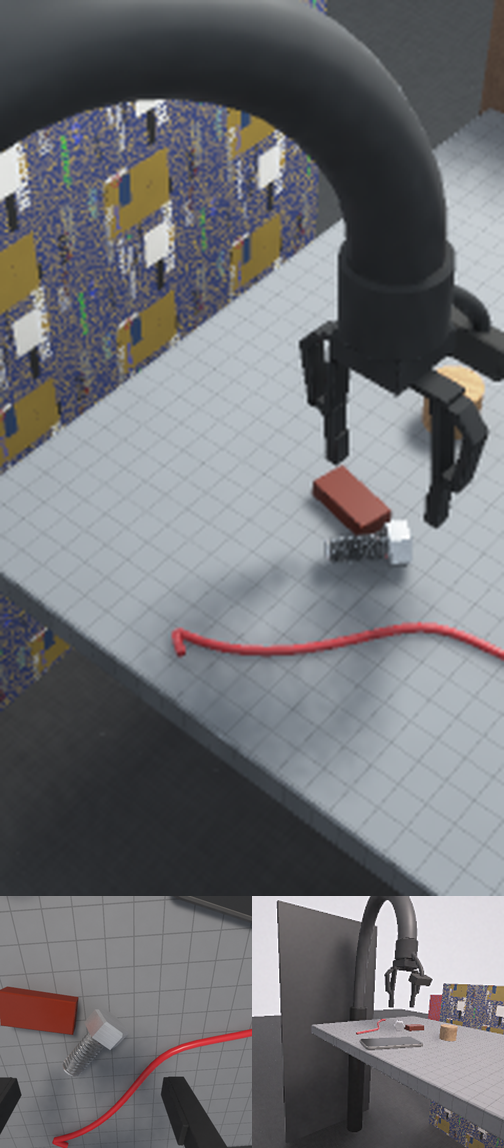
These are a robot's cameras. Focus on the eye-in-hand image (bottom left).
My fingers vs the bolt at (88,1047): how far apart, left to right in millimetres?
Left: 6 millimeters
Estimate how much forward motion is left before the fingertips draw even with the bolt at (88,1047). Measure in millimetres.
Approx. 51 millimeters
